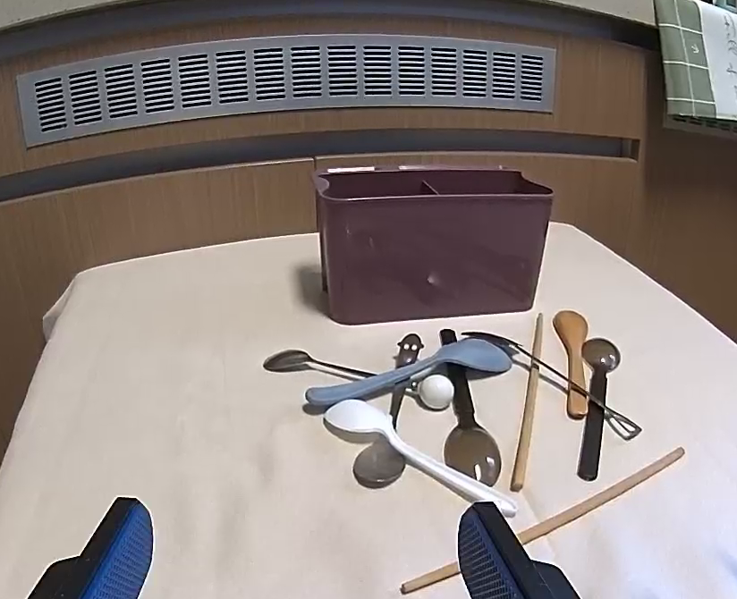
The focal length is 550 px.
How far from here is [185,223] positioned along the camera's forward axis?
56.9 centimetres

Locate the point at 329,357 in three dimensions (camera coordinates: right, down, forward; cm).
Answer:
(-2.8, 4.2, 39.7)

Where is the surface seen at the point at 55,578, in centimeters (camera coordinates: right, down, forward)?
(-5.3, 4.7, 7.4)

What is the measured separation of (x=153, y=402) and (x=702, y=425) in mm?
383

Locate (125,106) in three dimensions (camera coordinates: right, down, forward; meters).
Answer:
(-0.239, -0.202, 0.497)

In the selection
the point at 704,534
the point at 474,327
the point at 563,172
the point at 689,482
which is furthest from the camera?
the point at 563,172

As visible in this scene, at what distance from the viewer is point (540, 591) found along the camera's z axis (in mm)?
81

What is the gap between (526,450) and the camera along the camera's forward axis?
0.308 meters

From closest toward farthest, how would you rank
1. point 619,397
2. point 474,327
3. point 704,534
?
point 704,534 < point 619,397 < point 474,327

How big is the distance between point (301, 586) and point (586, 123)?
2.069 ft

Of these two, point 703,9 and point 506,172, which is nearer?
point 506,172

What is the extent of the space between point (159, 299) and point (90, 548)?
41.6 cm

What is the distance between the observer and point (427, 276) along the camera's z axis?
0.431 metres

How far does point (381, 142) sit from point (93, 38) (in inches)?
12.86

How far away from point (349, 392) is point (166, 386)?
12.9cm

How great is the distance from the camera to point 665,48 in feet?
1.898

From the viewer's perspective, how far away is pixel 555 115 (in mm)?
627

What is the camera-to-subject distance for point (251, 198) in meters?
0.579

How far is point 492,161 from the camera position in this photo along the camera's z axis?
2.091 feet

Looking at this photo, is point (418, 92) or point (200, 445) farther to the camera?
point (418, 92)

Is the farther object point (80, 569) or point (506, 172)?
point (506, 172)

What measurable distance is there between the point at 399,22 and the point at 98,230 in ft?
1.286

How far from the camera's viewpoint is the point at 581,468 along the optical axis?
0.295 meters
